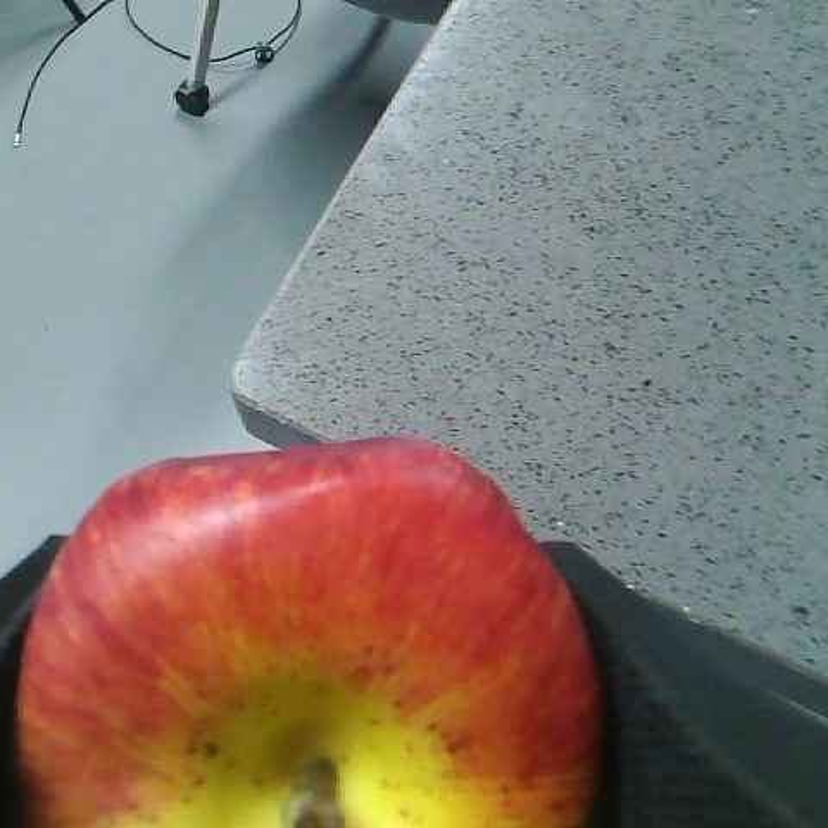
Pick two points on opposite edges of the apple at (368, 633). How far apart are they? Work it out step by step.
Physical span ~ 5.8 cm
Edge pixels: (28, 633), (583, 633)
Apparent span = 583 - 28 = 555 px
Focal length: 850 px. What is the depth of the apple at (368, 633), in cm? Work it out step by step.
Depth = focal length * physical span / apparent span = 850 * 5.8 / 555 = 8.9 cm
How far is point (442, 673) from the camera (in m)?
0.09
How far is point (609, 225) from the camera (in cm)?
36.0
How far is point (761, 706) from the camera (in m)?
0.08
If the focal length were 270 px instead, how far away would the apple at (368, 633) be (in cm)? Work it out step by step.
Depth = focal length * physical span / apparent span = 270 * 5.8 / 555 = 2.8 cm
